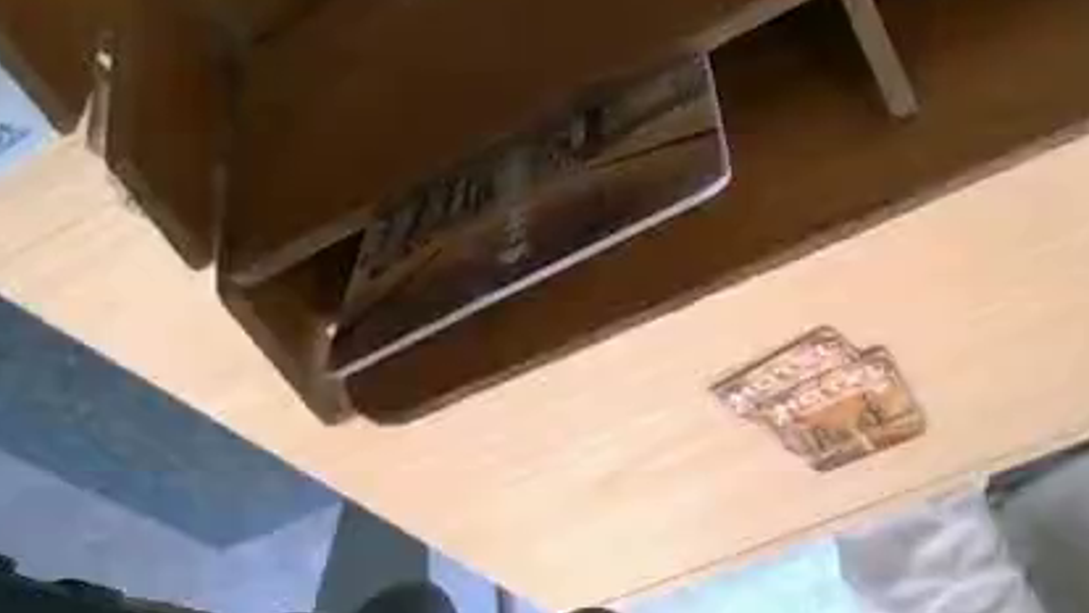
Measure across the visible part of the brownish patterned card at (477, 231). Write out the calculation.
Real size ≈ 5.6 cm
Opposite edges: (341, 299), (720, 111)
Size in pixels = √((720 - 341)² + (299 - 111)²) = 423 px
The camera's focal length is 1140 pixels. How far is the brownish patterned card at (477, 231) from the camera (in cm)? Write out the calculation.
Distance = focal length · real size / size in pixels = 1140 · 5.6 / 423 = 15.1 cm
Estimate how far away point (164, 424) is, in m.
1.708
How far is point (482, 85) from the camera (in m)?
0.172
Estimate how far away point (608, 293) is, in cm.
17.3
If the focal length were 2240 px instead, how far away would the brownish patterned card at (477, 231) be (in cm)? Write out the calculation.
Distance = focal length · real size / size in pixels = 2240 · 5.6 / 423 = 29.7 cm
